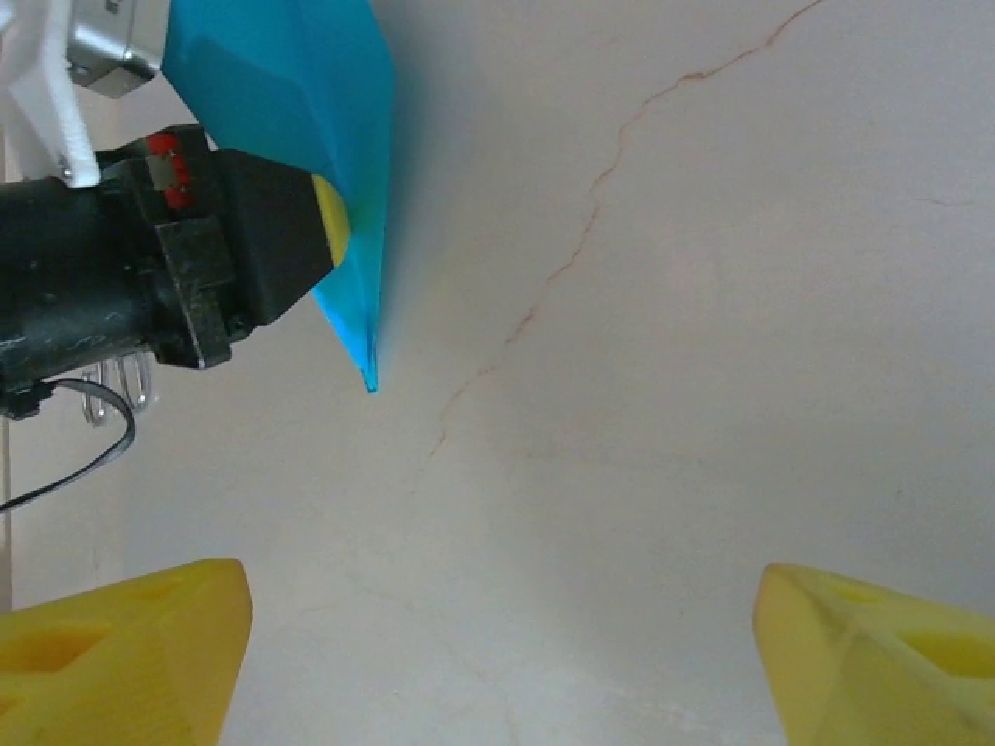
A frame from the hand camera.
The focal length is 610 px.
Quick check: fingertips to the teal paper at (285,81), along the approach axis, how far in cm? 18.0 centimeters
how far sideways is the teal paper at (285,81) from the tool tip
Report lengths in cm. Left by 8.1 centimeters
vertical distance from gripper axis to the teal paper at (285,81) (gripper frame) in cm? Up by 6.8 centimeters
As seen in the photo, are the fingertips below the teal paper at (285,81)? Yes
